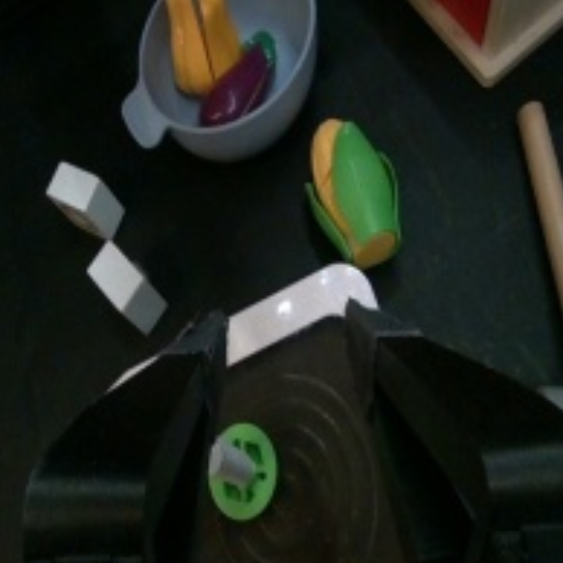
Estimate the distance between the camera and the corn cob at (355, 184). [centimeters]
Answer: 26 cm.
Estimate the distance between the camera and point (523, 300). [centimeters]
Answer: 26 cm.
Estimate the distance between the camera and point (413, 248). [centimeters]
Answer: 28 cm.
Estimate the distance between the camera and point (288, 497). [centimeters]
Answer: 23 cm.
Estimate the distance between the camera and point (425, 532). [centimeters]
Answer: 11 cm.
